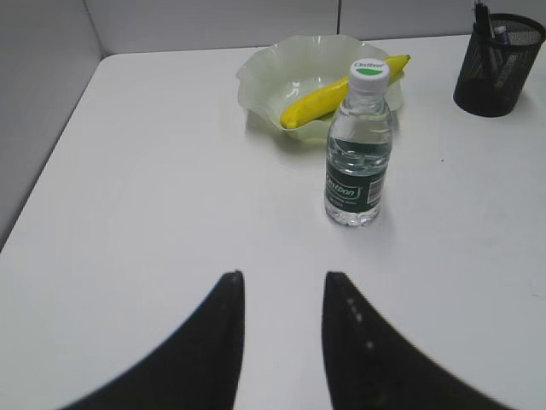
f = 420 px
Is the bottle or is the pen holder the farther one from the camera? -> The pen holder
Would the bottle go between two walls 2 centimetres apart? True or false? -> False
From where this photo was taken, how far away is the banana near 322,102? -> 53.7 centimetres
